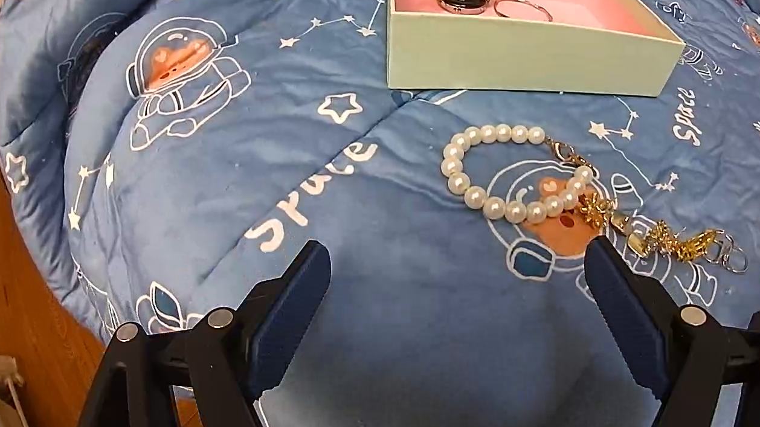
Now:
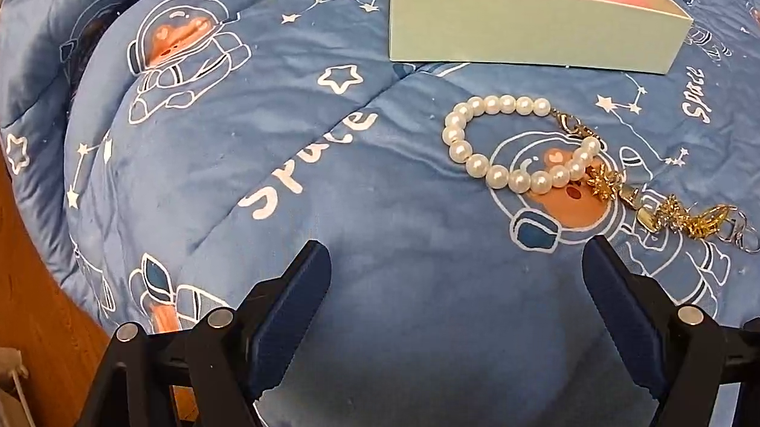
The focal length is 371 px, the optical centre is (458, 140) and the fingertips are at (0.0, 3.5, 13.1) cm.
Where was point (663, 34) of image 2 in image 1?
[655, 58]
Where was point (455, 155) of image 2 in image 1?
[454, 187]
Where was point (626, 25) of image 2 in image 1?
[618, 50]
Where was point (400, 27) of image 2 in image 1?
[398, 54]
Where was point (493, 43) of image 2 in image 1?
[489, 70]
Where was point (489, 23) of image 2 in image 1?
[485, 51]
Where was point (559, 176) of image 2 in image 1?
[553, 205]
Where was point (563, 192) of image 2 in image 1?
[557, 221]
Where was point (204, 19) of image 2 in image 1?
[202, 41]
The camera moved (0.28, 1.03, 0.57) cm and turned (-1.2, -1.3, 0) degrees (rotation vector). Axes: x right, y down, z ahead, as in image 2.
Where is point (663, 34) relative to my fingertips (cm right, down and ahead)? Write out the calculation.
Same point in image 1: (655, 58)
Lens distortion: too large to triangulate
Depth by eye ~ 21.0 cm
Right of the camera ~ 13.5 cm
Down from the camera ~ -7.0 cm
From the fingertips = (right, down, depth) - fingertips = (13.5, -7.0, 21.0) - (0.0, 3.5, 13.1) = (13.5, -10.5, 7.9) cm
Would the fingertips close on that exact spot? no
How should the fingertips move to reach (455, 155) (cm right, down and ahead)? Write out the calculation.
Same point in image 1: (454, 187)
Lens distortion: small
Corrected for the turn = (454, 187) rotated by (1.2, 1.3, 0) degrees = (462, 179)
Parallax in y = 179 - 155 = 24 px
Pixels from centre = 179 - 140 = 39 px
Depth = (focal length * move down - pixels from centre * move ahead) / parallax = (371 * 1.03 - 39 * 0.57) / 24 = (382.13 - 22.23) / 24 = 359.9 / 24 = 15.0 cm
Right of the camera = (x - centre x) * depth / focal length = (455 - 458) * 15.0 / 371 = -0.1 cm
Down from the camera = (y - centre y) * depth / focal length = (155 - 140) * 15.0 / 371 = 0.6 cm
From the fingertips = (right, down, depth) - fingertips = (-0.1, 0.6, 15.0) - (0.0, 3.5, 13.1) = (-0.1, -2.9, 1.9) cm
Would the fingertips close on that exact spot? no
